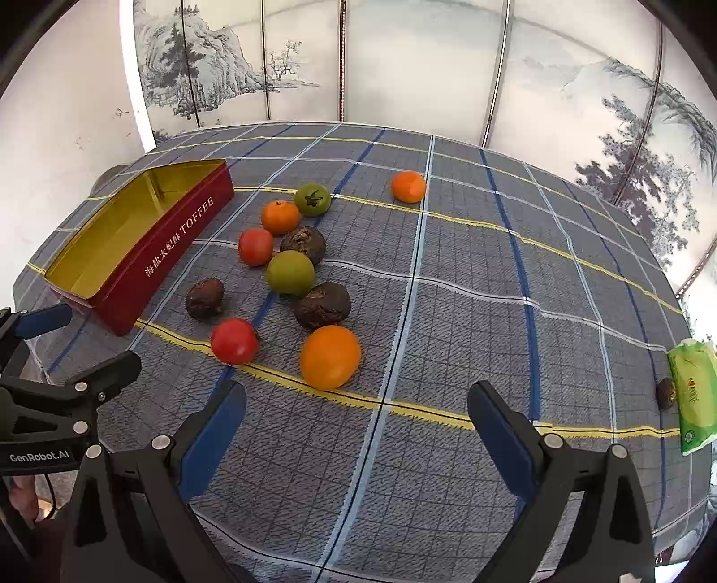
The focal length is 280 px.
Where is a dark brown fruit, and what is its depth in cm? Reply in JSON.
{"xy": [327, 304], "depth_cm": 17.5}
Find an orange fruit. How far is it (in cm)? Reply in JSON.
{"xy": [407, 185], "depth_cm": 28.3}
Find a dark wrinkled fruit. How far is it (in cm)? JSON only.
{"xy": [205, 298], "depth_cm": 17.9}
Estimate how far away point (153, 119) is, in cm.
110.3
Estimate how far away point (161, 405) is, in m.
0.15
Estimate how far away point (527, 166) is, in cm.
45.2
